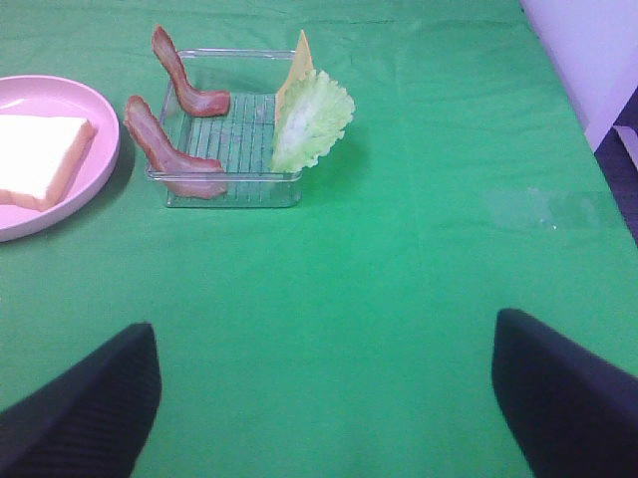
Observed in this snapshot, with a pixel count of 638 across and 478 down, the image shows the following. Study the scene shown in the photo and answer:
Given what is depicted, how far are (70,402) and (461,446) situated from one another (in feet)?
1.019

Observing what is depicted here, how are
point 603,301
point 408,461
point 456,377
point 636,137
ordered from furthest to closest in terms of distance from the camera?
point 636,137 → point 603,301 → point 456,377 → point 408,461

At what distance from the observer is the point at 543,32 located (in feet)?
2.182

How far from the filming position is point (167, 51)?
1.606ft

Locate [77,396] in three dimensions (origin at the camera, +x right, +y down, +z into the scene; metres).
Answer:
(-0.040, 0.029, 0.084)

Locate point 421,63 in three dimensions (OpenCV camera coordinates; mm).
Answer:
(125, -193, 610)

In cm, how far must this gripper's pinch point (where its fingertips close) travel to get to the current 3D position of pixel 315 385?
24.9

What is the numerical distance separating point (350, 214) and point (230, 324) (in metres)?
0.148

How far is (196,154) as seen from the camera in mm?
492

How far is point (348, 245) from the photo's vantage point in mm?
433

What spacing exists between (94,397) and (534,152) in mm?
516

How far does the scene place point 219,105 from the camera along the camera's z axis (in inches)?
20.91

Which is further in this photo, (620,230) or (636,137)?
(636,137)

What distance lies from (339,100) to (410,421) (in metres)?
0.267

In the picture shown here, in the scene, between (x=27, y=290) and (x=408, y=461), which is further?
(x=27, y=290)

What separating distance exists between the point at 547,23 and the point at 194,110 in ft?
1.537

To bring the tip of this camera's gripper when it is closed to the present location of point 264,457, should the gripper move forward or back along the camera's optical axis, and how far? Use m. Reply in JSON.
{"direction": "forward", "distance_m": 0.204}

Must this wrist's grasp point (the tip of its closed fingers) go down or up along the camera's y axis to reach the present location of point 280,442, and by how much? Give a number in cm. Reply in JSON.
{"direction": "down", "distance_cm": 11.5}

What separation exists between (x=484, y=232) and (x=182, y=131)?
31.1 cm

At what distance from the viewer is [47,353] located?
0.360 metres

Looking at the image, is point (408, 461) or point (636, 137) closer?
point (408, 461)

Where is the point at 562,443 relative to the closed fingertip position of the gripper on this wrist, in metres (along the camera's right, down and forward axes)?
(0.045, 0.010, -0.028)

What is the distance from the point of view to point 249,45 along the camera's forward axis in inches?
24.26

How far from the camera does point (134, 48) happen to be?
598 millimetres

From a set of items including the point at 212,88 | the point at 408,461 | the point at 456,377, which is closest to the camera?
the point at 408,461

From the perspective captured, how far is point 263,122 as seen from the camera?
1.725 feet

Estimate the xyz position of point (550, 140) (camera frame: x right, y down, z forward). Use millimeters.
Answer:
(246, -85, 532)
